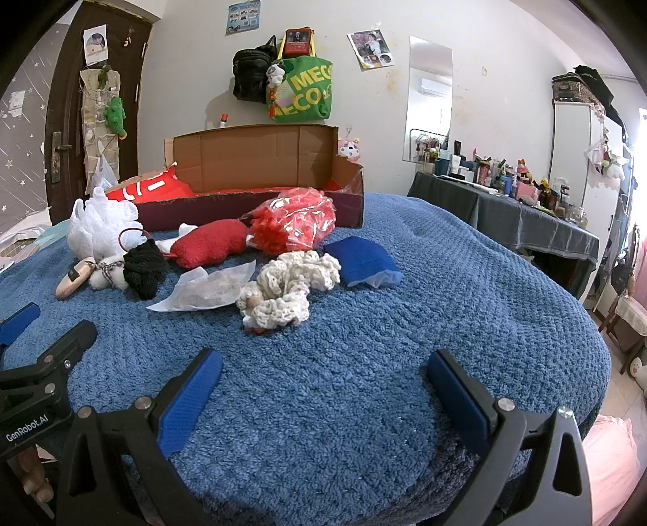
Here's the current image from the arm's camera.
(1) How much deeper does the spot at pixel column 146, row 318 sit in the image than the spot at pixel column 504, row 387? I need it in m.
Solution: 0.034
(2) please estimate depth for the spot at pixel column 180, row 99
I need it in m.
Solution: 1.023
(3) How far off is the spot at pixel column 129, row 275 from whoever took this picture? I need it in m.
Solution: 0.129
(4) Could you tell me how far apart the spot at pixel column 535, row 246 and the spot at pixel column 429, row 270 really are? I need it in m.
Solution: 1.094
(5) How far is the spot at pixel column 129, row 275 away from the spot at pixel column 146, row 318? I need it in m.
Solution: 0.036
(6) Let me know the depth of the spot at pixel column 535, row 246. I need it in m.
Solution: 0.823
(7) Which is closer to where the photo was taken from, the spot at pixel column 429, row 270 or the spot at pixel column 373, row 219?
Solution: spot at pixel column 429, row 270
